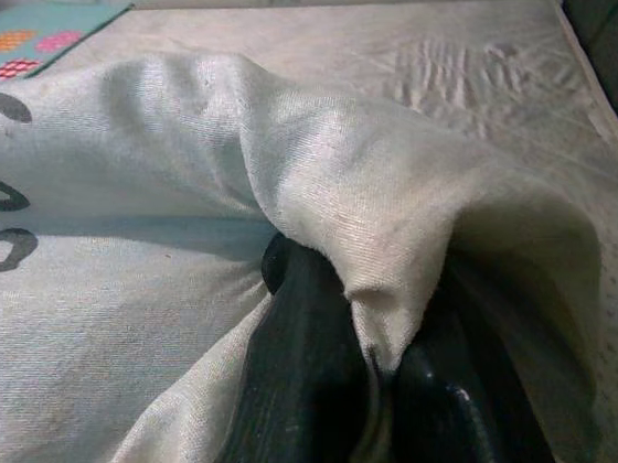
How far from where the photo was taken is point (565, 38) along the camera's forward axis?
908 millimetres

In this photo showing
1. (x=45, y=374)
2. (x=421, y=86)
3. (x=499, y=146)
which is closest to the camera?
(x=45, y=374)

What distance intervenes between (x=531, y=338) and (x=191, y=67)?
0.306ft

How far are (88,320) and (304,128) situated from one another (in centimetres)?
5.5

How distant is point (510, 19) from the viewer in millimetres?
1006

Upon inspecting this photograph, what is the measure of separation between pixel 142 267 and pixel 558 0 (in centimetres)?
127.3

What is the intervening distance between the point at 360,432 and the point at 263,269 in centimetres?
4.4

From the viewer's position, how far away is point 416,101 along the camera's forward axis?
2.679 feet

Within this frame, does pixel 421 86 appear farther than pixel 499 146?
Yes

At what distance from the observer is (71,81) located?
93mm

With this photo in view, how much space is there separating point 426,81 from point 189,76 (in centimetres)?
85.8

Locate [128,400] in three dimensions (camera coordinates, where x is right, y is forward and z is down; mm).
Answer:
(-35, 88, 32)

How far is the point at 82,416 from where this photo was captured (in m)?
0.09

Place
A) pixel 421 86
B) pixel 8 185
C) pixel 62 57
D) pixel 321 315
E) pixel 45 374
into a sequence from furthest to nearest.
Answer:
pixel 62 57 > pixel 421 86 > pixel 8 185 > pixel 45 374 > pixel 321 315

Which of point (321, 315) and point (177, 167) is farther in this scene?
point (177, 167)

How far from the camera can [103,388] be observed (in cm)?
8.7

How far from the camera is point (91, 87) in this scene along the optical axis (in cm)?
9.1

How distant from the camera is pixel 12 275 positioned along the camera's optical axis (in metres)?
0.12

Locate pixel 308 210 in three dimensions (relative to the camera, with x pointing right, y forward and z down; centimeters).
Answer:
(0.0, 7.2, -0.3)

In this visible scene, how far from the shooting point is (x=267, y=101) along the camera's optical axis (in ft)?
0.27

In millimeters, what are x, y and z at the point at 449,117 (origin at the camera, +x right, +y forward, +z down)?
(246, 772, -200)

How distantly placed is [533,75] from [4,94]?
0.92 meters

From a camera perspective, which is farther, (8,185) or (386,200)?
(8,185)
